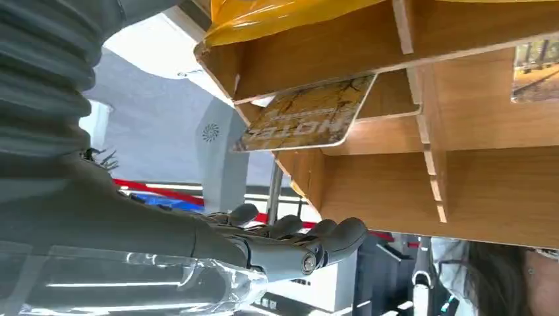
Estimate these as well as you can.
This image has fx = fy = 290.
closer: pixel <296, 303> or the hotel key card at <305, 118> - The hotel key card at <305, 118>.
depth margin pixel <320, 178> over pixel <418, 223> - 49 millimetres.
pixel <424, 43> depth - 105 millimetres.
farther from camera (pixel <507, 198> vs pixel <96, 101>) - Pixel <96, 101>.
pixel <434, 204> depth value - 193 millimetres.
distance between the hotel key card at <305, 118> and pixel <320, 178> - 135 millimetres.
range pixel <418, 223> to pixel <507, 198> - 53 millimetres.
